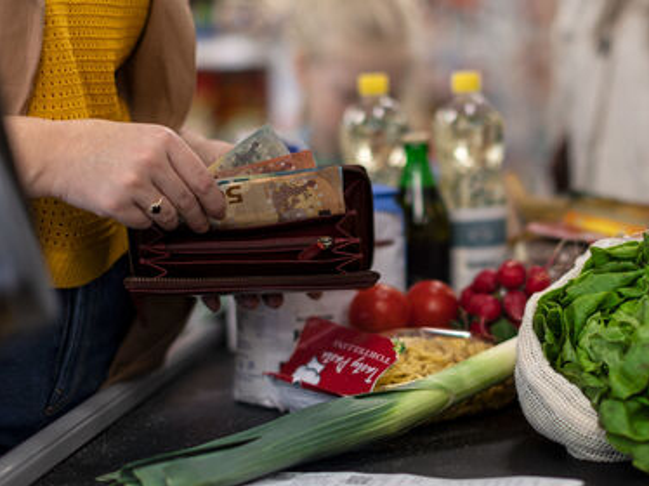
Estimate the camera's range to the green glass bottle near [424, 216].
174cm
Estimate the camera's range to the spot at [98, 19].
137cm
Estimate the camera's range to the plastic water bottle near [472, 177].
175cm
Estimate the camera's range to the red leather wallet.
130cm
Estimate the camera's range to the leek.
121cm
